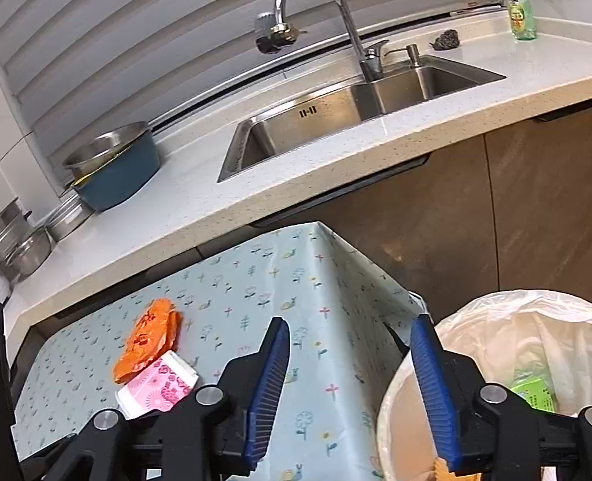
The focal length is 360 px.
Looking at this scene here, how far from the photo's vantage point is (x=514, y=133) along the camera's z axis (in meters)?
0.495

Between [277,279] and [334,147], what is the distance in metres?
0.229

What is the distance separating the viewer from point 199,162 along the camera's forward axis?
80.9cm

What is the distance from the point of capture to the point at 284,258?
47.8cm

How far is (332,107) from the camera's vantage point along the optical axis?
92.4 cm

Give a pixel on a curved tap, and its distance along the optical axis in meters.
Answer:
(344, 16), 0.763 meters

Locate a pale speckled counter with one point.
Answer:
(406, 122)

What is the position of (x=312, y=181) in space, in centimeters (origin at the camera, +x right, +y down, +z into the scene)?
(2.3, -8.5, 51.6)

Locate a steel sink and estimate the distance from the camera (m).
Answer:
(347, 109), 0.923 m

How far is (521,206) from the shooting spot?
57.8cm

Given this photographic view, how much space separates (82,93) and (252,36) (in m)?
0.585

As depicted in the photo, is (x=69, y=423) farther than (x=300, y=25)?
No

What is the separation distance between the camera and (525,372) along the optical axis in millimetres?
327

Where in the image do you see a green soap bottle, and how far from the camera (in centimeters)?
[521, 5], 66.4 centimeters

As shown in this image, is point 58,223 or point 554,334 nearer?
point 554,334

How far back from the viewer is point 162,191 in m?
0.764

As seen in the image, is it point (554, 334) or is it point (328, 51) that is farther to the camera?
point (328, 51)

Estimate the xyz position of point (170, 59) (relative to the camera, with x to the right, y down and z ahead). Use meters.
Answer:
(-0.394, -0.533, 0.937)

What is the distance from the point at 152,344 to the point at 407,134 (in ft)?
1.463

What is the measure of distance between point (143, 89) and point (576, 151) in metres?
1.153

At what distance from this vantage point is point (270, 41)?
68.3cm
